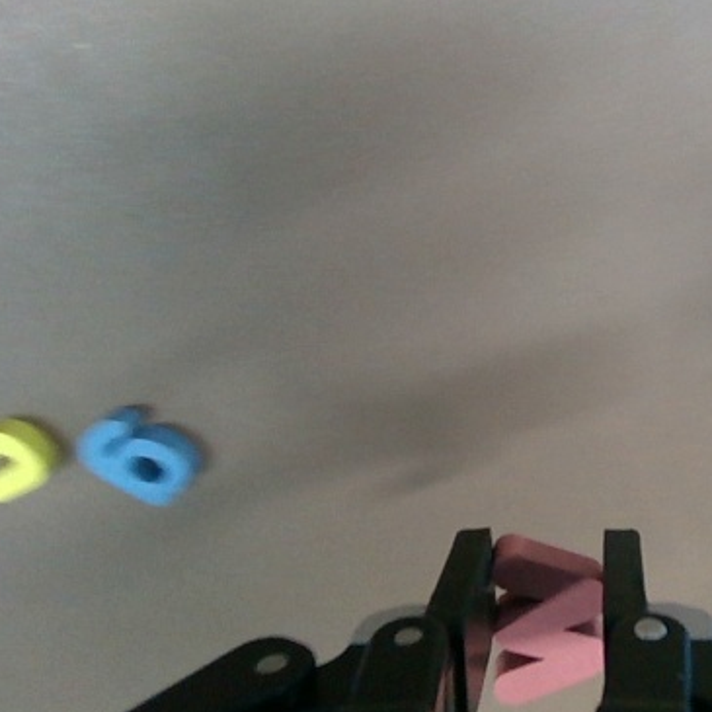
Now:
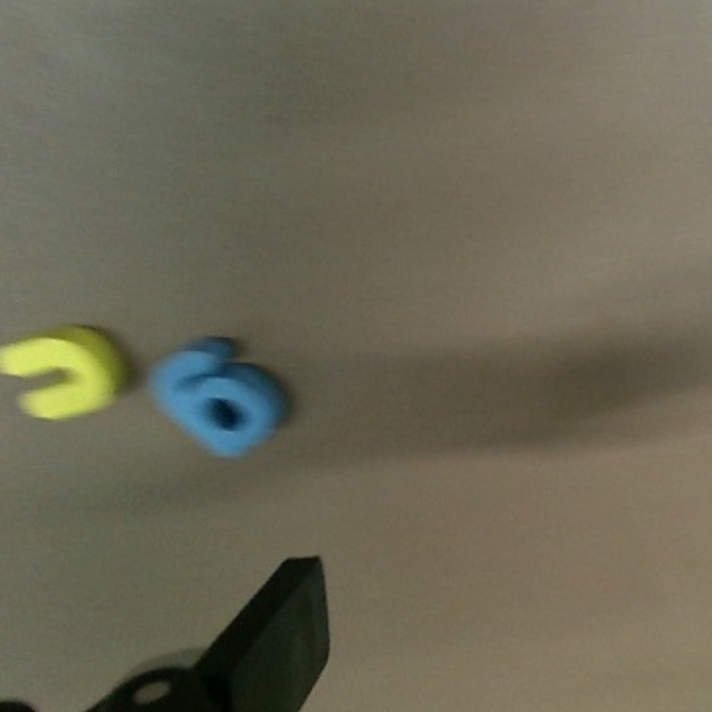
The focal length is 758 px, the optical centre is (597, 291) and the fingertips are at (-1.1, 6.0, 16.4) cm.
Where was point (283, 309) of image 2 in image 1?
[179, 371]
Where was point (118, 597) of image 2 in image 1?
[92, 648]
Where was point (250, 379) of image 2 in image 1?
[164, 436]
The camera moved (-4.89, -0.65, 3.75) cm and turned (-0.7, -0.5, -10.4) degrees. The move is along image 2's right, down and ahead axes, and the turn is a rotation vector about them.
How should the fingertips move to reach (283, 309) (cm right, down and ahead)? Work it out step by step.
In image 1: (179, 371)
Lens distortion: small
Corrected for the turn = (179, 371) rotated by (0.7, 0.5, 10.4) degrees = (181, 286)
Disparity in x = 181 - 283 = -102 px
Pixels from centre = 181 - 597 = -416 px
Depth = (focal length * move right - pixels from centre * move ahead) / disparity = (758 * (-4.89) - (-416) * 3.75) / (-102) = (-3706.62 - (-1560)) / (-102) = -2146.62 / (-102) = 21.0 cm
Right of the camera = (x - centre x) * depth / focal length = (283 - 597) * 21.0 / 758 = -8.7 cm
Down from the camera = (y - centre y) * depth / focal length = (309 - 291) * 21.0 / 758 = 0.5 cm
From the fingertips = (right, down, depth) - fingertips = (-8.7, 0.5, 21.0) - (-1.1, 6.0, 16.4) = (-7.6, -5.5, 4.6) cm
If I closed now, would that point be between the fingertips? no
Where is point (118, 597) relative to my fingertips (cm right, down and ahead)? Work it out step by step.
In image 1: (92, 648)
Lens distortion: small
Corrected for the turn = (92, 648) rotated by (0.7, 0.5, 10.4) degrees = (49, 540)
Disparity in x = 49 - 118 = -69 px
Pixels from centre = 49 - 597 = -548 px
Depth = (focal length * move right - pixels from centre * move ahead) / disparity = (758 * (-4.89) - (-548) * 3.75) / (-69) = (-3706.62 - (-2055)) / (-69) = -1651.62 / (-69) = 23.9 cm
Right of the camera ~ -15.3 cm
Down from the camera ~ 9.8 cm
From the fingertips = (right, down, depth) - fingertips = (-15.3, 9.8, 23.9) - (-1.1, 6.0, 16.4) = (-14.2, 3.8, 7.5) cm
If I closed now, would that point be between the fingertips? no
